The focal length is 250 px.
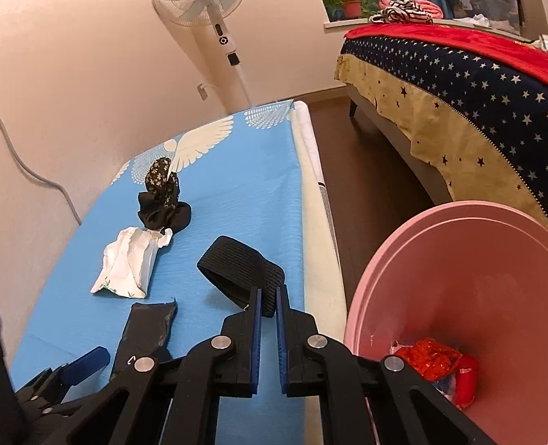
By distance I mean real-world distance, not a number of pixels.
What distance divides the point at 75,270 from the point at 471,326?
1.915 ft

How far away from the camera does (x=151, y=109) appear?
72.2 cm

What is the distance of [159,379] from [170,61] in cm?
120.0

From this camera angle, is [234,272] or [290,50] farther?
[290,50]

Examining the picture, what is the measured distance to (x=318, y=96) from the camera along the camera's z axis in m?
1.395

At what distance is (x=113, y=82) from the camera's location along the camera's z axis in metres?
0.530

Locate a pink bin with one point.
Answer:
(511, 260)

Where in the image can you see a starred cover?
(490, 102)

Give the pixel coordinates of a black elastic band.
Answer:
[241,272]

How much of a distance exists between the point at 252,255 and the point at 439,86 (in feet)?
1.263

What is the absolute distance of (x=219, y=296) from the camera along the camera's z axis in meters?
0.186

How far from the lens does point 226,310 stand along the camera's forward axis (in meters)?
0.175

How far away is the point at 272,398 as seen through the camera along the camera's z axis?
0.365 feet

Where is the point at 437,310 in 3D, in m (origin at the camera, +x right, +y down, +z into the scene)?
(0.217, 0.112, 0.261)

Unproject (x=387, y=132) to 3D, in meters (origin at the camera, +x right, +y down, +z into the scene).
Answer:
(0.323, -0.260, 0.624)

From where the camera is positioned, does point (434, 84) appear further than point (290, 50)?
No

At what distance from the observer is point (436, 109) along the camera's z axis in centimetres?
31.7

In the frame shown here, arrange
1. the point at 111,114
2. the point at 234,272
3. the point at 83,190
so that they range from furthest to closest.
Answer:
1. the point at 111,114
2. the point at 83,190
3. the point at 234,272

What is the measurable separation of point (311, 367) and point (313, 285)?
3.75 inches

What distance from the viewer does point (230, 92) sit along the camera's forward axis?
1.375 meters

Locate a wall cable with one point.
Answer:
(1, 127)
